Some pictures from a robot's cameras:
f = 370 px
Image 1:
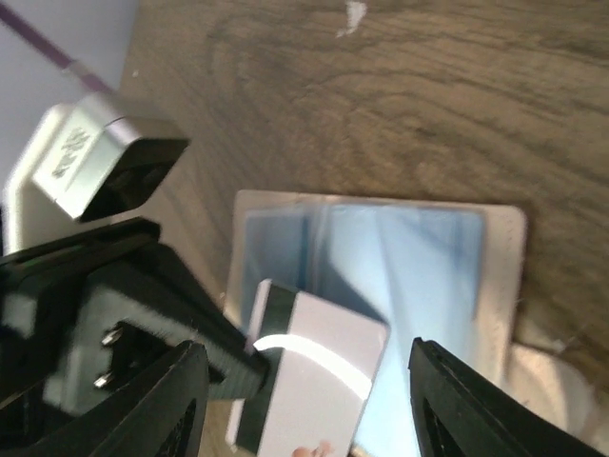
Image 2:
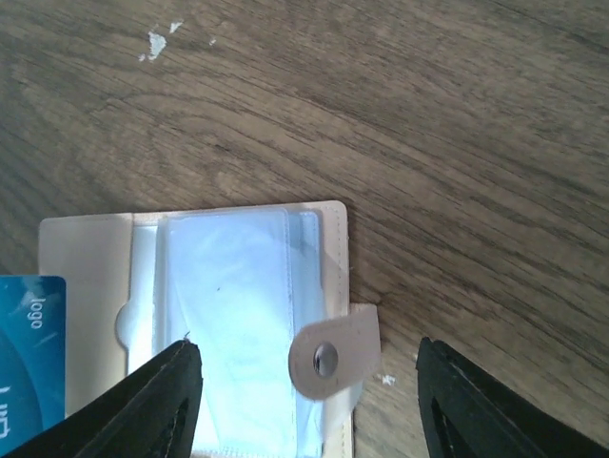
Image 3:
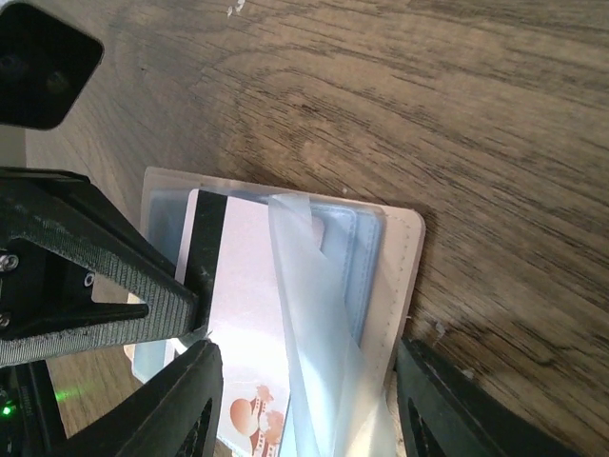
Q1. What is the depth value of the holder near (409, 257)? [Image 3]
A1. It's roughly 97 mm from the lens.

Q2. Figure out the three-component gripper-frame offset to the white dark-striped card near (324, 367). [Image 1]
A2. The white dark-striped card near (324, 367) is 6 mm to the right, 39 mm down and 37 mm forward.

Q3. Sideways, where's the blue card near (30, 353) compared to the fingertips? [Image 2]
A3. About 104 mm to the left, I think.

